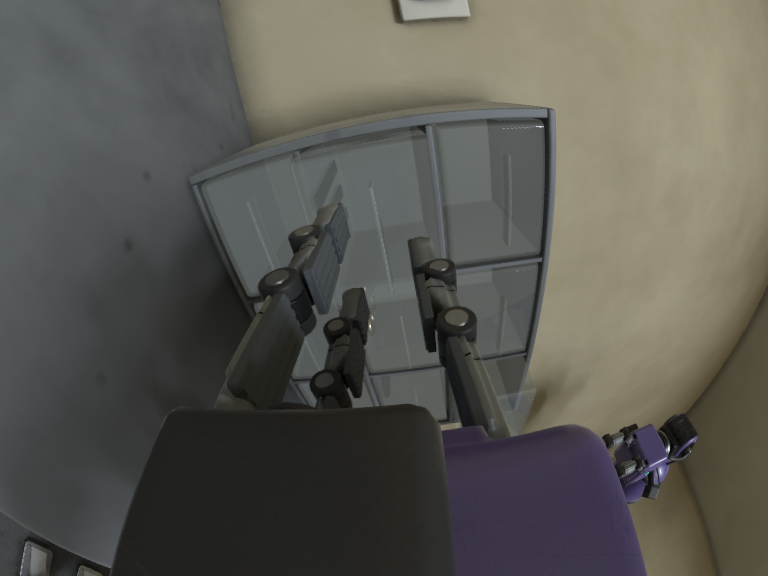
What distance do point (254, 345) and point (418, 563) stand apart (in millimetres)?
67

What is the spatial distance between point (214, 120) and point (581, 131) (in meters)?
0.46

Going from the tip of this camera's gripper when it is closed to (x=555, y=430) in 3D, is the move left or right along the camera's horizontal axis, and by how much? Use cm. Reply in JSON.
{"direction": "right", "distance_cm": 2.8}

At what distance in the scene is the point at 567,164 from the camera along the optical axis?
0.35 metres

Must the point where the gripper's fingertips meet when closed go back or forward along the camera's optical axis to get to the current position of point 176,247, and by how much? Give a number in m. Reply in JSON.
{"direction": "forward", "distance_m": 0.040}

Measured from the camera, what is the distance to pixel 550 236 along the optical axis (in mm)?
238

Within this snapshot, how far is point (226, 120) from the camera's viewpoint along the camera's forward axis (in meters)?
0.27

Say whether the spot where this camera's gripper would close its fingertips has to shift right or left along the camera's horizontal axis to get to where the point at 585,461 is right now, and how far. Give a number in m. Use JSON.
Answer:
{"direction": "right", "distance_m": 0.029}

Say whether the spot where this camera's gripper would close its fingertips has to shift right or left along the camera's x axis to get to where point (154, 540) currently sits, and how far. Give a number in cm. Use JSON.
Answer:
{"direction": "left", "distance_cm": 2.0}

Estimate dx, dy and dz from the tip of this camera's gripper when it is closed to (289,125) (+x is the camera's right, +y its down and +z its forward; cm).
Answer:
(-11.7, -19.7, 17.4)

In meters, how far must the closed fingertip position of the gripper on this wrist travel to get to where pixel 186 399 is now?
0.17

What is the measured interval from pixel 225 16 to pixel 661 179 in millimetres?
695

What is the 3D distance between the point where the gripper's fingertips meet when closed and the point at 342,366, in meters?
0.05

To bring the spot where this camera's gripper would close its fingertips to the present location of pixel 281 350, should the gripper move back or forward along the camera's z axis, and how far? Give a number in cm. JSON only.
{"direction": "back", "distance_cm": 7.1}

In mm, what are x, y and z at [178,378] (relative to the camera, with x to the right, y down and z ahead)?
(-147, 65, 176)

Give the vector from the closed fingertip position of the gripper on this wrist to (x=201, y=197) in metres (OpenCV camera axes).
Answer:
(-0.156, -0.072, 0.065)

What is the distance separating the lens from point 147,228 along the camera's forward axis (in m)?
0.16

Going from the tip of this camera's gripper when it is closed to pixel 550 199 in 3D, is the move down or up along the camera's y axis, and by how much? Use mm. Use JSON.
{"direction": "up", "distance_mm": 69}

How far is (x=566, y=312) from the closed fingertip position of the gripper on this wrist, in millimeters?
492

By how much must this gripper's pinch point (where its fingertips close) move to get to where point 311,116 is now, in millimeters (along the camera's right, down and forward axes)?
(-88, -204, 169)
